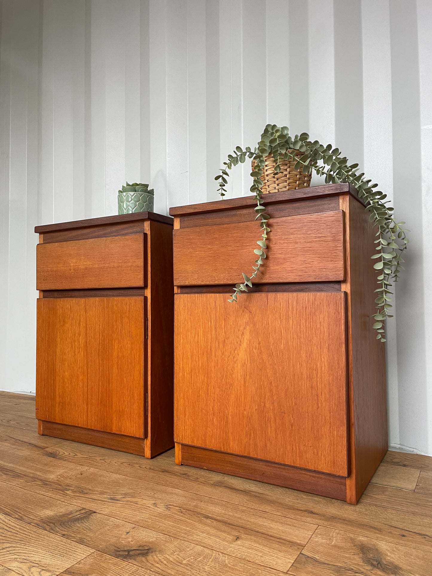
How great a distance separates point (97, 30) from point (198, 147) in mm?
890

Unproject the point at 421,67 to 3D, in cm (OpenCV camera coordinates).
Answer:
(63, -68, 128)

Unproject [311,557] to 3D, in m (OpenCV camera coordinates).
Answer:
(0.17, 0.47, 0.73)

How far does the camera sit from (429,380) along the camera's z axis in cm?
127

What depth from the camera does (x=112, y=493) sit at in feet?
3.27

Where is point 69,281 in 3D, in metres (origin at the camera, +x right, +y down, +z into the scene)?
(-0.49, -0.02, 1.40)

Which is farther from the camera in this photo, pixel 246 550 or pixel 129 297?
pixel 129 297

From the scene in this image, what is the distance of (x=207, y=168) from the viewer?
1.68 m

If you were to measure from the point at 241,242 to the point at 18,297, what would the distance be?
5.48 feet

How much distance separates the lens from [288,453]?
987mm

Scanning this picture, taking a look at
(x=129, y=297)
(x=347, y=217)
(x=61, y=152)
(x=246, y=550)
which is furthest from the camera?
(x=61, y=152)

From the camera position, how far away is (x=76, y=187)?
6.81ft

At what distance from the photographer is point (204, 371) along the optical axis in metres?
1.12

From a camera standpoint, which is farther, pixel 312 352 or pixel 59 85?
pixel 59 85

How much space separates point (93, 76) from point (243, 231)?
4.83ft

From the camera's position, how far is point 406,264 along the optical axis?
130 cm

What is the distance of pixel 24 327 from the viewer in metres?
2.23

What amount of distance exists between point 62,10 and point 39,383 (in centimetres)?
189

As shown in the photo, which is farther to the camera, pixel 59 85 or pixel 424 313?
pixel 59 85

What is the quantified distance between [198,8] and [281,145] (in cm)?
106

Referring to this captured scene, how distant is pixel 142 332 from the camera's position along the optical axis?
1244 mm

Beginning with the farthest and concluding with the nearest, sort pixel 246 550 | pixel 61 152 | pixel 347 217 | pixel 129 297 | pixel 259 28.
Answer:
pixel 61 152 → pixel 259 28 → pixel 129 297 → pixel 347 217 → pixel 246 550

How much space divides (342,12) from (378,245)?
2.68ft
